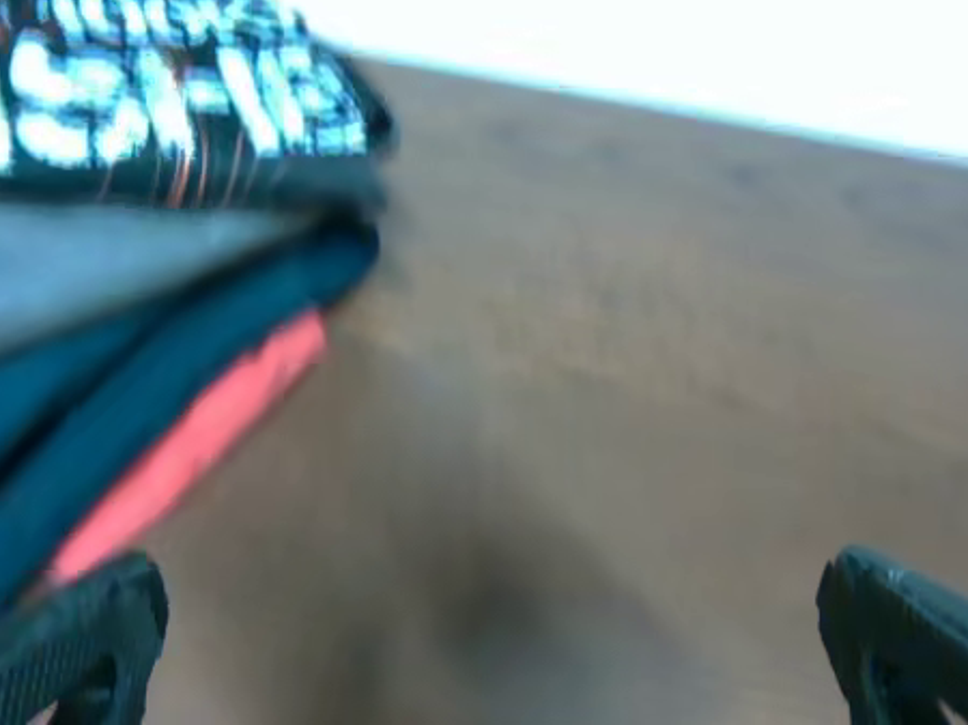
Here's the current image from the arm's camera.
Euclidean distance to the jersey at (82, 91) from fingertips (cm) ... 24.8
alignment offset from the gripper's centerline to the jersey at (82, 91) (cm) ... left 14.9 / up 4.2
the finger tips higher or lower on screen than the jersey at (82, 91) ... lower
